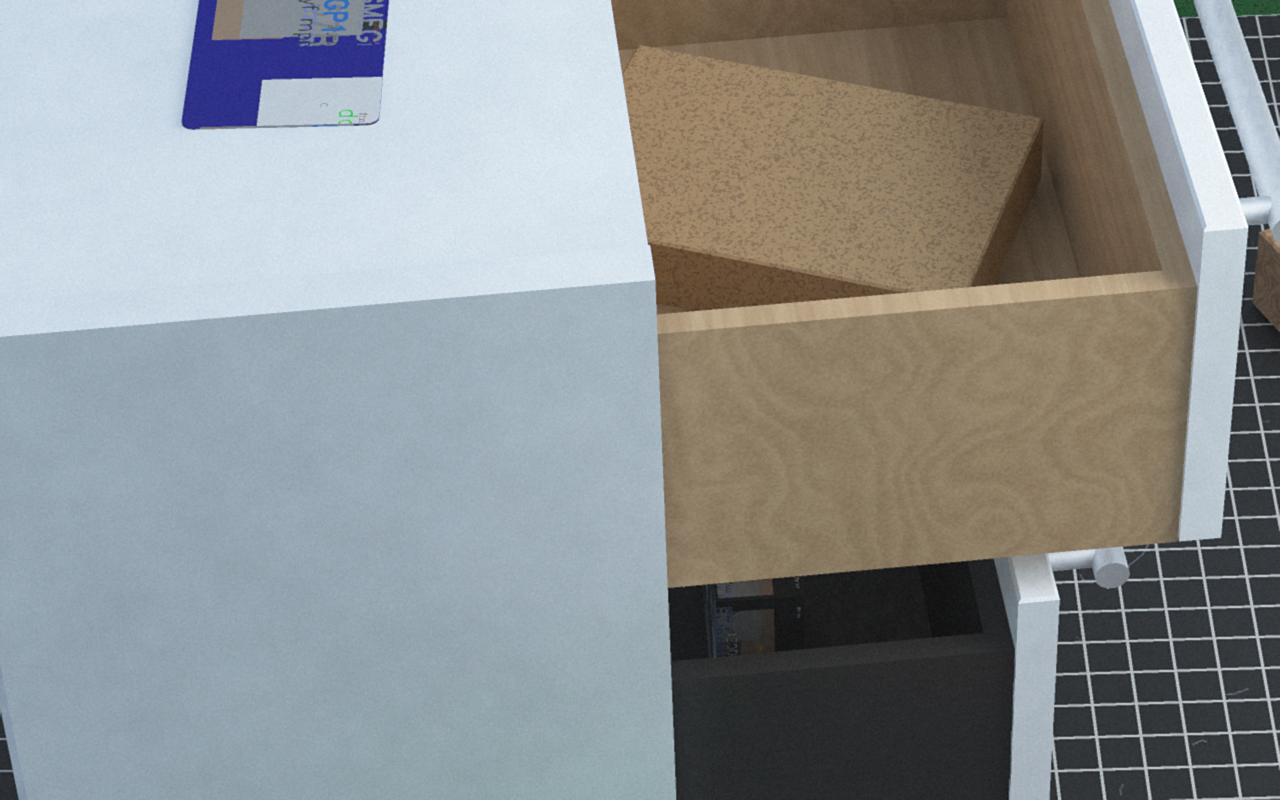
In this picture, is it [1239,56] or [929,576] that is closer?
[1239,56]

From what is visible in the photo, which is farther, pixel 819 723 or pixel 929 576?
pixel 929 576

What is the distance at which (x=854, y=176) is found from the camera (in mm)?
1230

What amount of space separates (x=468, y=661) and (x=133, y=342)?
0.15 meters

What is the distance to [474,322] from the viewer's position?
1035 mm

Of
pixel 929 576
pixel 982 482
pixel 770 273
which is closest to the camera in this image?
pixel 982 482

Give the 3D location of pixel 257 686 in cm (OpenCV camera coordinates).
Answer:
(-10.7, 8.0, 111.6)

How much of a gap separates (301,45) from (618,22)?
0.736 ft

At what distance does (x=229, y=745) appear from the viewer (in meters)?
1.13

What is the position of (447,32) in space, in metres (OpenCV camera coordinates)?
(-0.054, -0.103, 1.115)

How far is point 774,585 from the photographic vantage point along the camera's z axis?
3.987ft

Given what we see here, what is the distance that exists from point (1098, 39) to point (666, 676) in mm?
226

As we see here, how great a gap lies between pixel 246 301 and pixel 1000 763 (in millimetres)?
302

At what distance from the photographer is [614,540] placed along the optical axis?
1.09 meters

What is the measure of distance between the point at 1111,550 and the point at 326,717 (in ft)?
0.87

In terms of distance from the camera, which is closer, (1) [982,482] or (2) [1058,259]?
(1) [982,482]

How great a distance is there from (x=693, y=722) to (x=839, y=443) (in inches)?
4.51

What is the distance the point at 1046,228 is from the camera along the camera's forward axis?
1.25 metres

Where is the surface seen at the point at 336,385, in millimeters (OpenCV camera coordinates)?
(-79, -4, 1045)

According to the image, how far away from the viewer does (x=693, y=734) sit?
1179 millimetres

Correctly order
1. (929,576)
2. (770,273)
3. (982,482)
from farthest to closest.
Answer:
(929,576) → (770,273) → (982,482)

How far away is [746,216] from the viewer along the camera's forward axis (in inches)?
47.93

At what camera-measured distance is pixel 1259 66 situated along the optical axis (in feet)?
5.10
